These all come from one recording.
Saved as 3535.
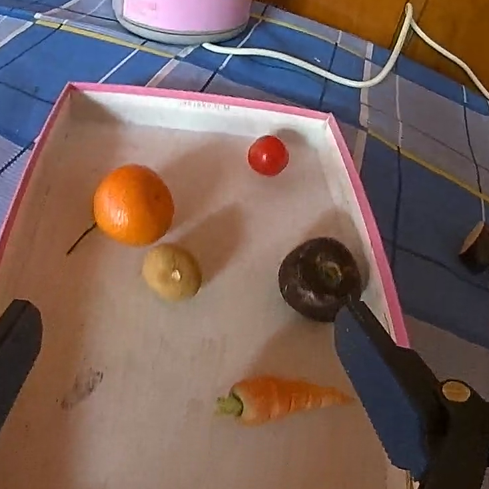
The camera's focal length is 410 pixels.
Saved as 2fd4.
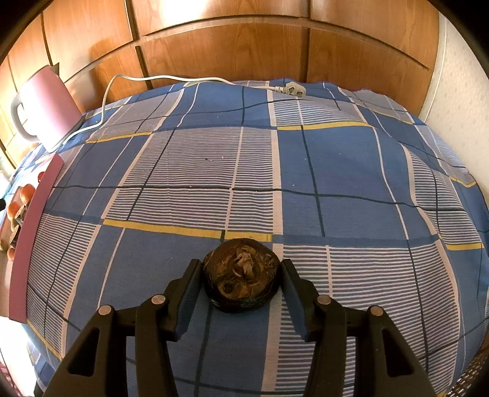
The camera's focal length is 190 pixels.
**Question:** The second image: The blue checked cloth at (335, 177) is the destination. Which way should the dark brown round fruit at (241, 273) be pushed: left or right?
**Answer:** Right.

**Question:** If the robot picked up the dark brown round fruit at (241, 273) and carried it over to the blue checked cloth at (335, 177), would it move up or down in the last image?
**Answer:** Up.

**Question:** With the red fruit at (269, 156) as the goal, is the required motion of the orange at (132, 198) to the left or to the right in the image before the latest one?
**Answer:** Right.

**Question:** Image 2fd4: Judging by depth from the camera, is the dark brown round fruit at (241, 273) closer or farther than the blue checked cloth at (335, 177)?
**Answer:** Closer.

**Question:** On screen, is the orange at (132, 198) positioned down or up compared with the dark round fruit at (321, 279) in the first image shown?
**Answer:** Up.

